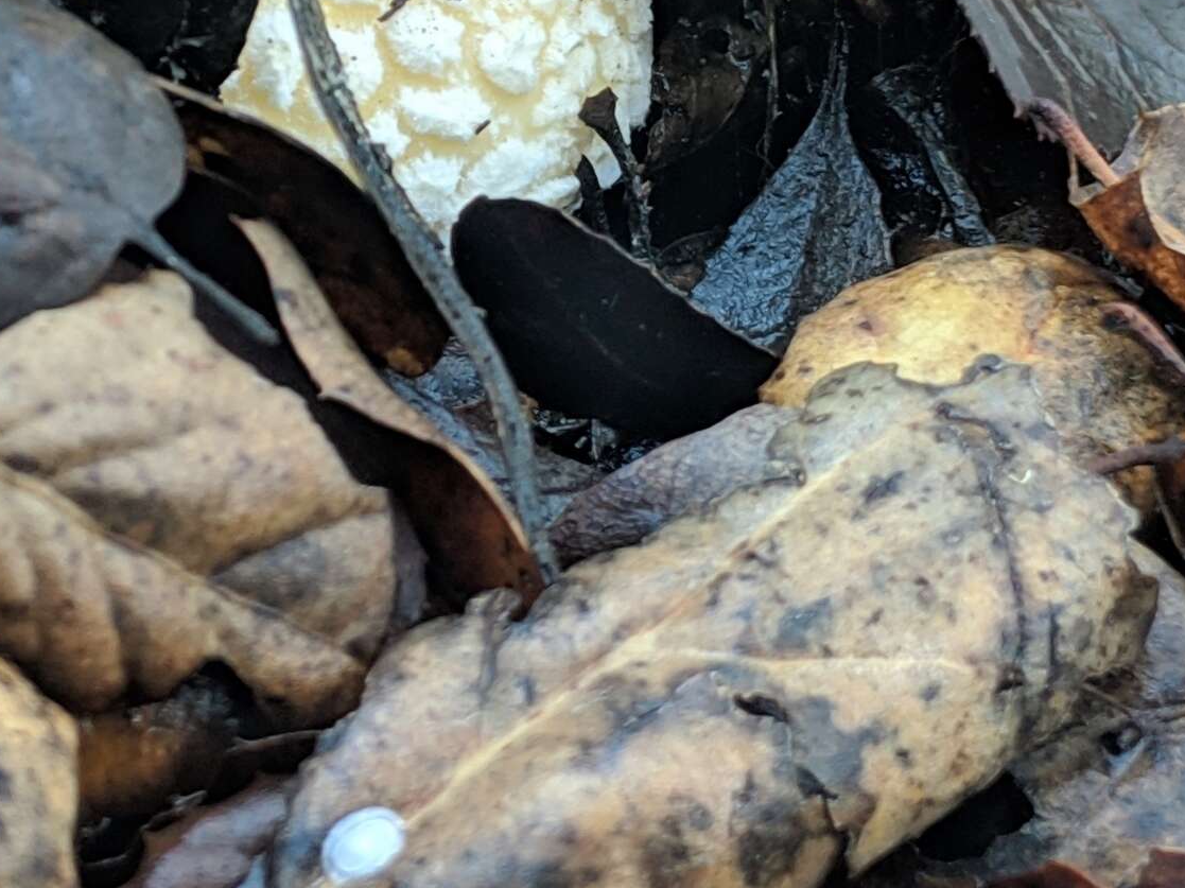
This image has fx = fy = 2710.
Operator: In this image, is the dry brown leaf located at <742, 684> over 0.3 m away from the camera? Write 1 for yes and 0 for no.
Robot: 0
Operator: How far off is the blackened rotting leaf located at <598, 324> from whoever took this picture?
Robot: 0.180 m
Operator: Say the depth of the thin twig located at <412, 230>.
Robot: 0.171 m
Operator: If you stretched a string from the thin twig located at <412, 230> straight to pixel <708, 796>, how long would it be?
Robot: 0.041 m
